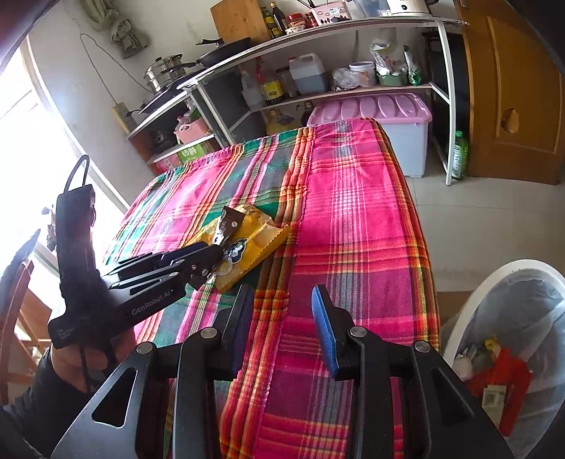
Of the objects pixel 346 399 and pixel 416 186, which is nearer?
pixel 346 399

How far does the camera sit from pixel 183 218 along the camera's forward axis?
0.318 meters

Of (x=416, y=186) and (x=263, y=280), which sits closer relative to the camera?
(x=263, y=280)

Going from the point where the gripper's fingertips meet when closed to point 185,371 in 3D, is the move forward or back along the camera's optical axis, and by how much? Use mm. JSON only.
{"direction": "back", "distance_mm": 74}

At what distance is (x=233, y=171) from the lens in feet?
1.153

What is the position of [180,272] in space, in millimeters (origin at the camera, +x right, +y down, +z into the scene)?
(-79, 28, 158)

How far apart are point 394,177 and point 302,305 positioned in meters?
0.165

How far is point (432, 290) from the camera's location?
12.9cm

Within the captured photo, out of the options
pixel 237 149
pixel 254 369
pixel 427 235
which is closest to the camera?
pixel 254 369

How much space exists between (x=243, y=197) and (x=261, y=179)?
0.037 m

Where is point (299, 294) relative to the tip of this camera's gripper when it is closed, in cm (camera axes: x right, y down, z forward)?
(1.3, 0.8, 3.7)

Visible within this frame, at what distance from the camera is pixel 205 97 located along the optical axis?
0.794 m

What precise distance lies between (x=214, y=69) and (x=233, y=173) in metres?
0.691

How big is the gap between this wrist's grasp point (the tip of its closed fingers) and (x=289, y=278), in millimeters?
50

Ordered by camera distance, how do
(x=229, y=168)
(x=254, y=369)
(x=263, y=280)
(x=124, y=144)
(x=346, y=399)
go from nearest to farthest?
(x=346, y=399)
(x=254, y=369)
(x=263, y=280)
(x=229, y=168)
(x=124, y=144)

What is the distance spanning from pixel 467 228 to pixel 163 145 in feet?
5.549

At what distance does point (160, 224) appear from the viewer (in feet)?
1.126

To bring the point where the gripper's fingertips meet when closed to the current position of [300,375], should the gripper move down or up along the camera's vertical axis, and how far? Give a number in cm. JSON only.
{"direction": "down", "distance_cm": 5.7}

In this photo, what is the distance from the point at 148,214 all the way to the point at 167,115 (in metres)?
1.051

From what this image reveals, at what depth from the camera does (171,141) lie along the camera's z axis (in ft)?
3.751

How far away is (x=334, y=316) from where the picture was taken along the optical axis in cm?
8.9

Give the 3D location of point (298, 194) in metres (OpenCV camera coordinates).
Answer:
(0.020, -0.049, 0.245)

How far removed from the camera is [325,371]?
122 millimetres

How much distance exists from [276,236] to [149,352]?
5.71 inches

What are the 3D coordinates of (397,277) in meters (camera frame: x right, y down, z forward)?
(0.086, 0.030, 0.143)

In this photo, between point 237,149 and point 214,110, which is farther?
point 214,110

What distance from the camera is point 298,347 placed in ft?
0.459
